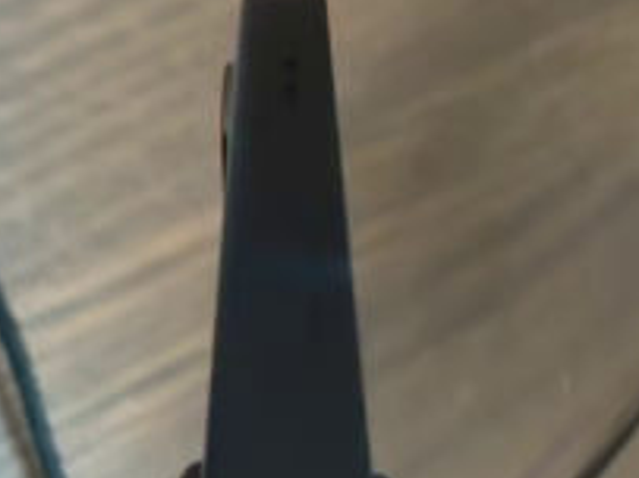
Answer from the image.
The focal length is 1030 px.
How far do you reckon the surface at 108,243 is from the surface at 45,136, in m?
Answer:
0.034 m
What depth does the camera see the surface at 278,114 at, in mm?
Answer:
104 mm
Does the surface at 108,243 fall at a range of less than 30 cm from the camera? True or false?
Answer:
True
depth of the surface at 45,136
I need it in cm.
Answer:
23.9 cm
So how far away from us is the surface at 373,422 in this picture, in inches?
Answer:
13.5 in
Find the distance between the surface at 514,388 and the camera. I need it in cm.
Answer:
39.0 cm
